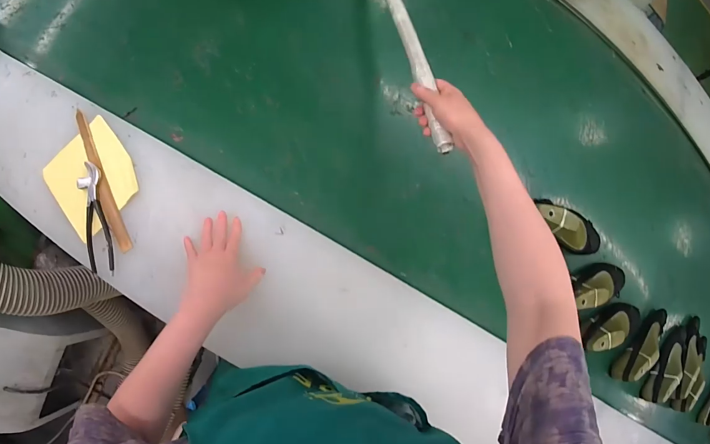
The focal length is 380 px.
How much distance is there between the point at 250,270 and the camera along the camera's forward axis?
20.36 inches

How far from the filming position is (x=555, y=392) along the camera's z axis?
0.257m

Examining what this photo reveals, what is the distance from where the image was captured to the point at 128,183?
529 mm

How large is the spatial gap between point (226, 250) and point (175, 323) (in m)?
0.135

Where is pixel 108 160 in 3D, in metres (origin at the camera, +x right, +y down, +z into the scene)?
(-0.398, -0.104, 0.524)

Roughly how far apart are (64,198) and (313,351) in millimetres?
487

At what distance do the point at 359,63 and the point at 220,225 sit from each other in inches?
15.15

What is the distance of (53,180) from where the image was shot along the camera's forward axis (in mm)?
498

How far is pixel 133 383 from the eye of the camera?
35.9cm

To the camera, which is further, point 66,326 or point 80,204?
point 66,326

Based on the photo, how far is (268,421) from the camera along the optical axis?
0.976 ft

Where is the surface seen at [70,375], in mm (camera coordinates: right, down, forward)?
(-959, 537, 966)

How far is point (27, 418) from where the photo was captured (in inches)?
29.32

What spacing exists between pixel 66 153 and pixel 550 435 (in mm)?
752

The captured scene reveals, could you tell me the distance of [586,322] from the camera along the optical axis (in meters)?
0.685

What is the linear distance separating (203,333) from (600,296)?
2.248 feet

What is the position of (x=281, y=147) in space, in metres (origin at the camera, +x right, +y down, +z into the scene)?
(-0.123, -0.127, 0.633)

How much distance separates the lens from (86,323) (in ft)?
2.959

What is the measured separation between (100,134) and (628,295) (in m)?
1.121
